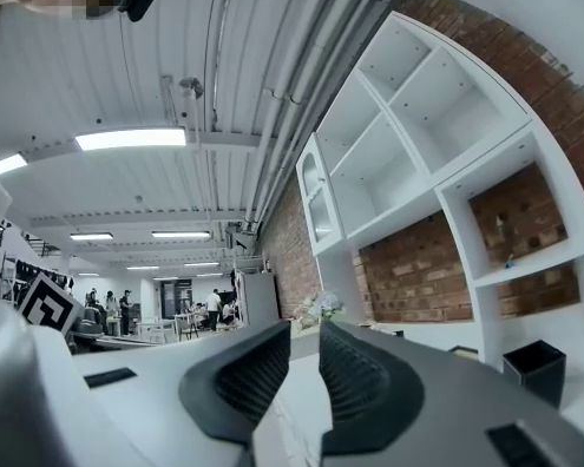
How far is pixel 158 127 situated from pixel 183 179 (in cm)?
129.6

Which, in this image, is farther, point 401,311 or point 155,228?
point 155,228

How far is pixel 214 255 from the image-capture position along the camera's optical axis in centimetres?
395.1

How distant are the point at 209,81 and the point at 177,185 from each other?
69.78 inches

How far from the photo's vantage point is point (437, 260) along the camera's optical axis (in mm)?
601

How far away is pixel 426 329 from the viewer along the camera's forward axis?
550 millimetres

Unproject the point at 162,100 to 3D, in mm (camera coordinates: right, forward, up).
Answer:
(-1257, 1272, 1269)

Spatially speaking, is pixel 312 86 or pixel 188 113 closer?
pixel 312 86

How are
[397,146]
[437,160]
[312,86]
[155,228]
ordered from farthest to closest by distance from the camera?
[155,228] → [312,86] → [397,146] → [437,160]

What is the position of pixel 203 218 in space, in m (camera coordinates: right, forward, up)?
(-1.735, 3.308, 0.289)

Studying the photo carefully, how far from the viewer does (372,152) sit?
0.676 meters

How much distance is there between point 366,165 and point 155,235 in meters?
3.938

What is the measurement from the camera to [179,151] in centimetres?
195.9

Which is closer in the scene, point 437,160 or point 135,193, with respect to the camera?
point 437,160

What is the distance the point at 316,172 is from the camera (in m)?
0.916

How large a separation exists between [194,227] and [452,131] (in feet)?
13.645

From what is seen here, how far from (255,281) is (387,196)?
2.415 metres

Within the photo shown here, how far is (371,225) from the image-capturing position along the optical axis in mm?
598

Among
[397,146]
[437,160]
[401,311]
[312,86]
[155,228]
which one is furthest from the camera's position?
[155,228]

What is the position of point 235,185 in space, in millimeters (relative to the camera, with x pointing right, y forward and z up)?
(-921, 2784, 774)

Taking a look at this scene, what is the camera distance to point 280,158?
6.281 feet

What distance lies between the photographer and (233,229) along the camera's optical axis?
367.3cm

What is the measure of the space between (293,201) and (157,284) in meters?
4.031
